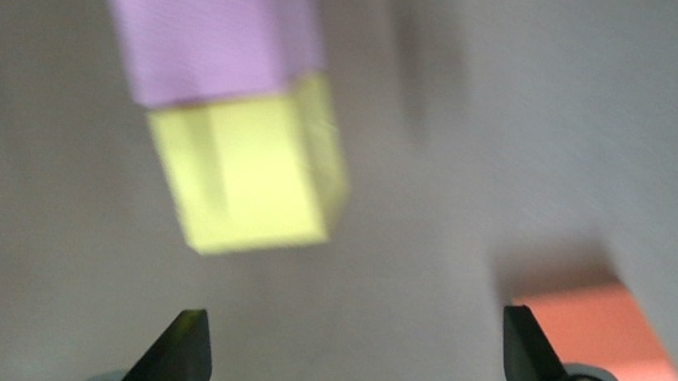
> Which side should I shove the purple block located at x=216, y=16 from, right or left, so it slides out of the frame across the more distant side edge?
Left
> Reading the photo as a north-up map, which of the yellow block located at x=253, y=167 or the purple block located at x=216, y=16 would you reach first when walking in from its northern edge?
The purple block
